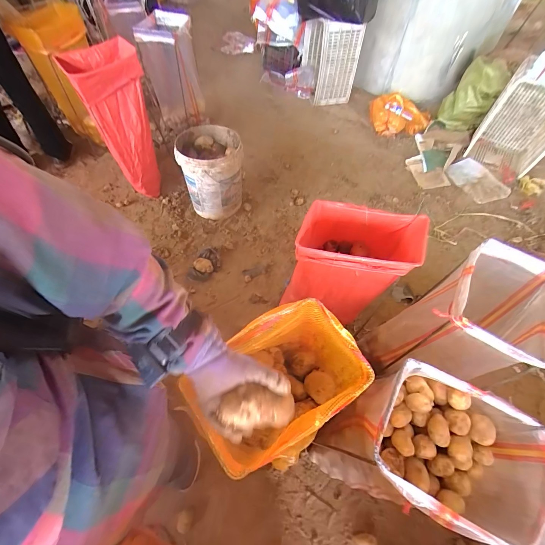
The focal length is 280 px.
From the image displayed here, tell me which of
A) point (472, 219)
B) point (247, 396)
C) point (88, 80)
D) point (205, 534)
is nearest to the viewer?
point (247, 396)

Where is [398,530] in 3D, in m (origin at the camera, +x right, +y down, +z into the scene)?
(0.377, 0.772, 0.843)

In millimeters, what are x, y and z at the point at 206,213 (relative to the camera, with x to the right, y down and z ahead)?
(-346, -311, 1477)

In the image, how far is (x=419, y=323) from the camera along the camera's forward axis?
75.3cm

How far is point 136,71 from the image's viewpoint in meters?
1.186

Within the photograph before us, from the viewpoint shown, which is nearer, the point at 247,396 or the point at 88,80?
the point at 247,396

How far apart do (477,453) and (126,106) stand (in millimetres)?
1669

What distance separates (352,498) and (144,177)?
1.687m

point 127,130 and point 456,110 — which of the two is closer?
point 127,130

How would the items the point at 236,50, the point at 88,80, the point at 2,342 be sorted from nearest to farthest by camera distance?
the point at 2,342
the point at 88,80
the point at 236,50

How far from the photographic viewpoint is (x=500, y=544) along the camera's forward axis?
0.406 metres

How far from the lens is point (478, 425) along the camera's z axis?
569mm

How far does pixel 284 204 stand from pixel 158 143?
0.888 meters

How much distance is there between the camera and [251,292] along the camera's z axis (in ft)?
4.222

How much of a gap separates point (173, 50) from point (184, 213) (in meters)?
0.782

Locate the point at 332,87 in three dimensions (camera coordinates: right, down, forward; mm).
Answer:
(483, -1497, 2280)

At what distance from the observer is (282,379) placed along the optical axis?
380 mm

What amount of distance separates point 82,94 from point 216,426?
57.39 inches

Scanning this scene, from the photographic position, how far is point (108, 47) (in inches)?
45.87

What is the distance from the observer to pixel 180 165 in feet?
4.199

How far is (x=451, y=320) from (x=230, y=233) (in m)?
1.078

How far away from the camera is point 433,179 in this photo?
1759 millimetres

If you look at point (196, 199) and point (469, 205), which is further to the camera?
point (469, 205)
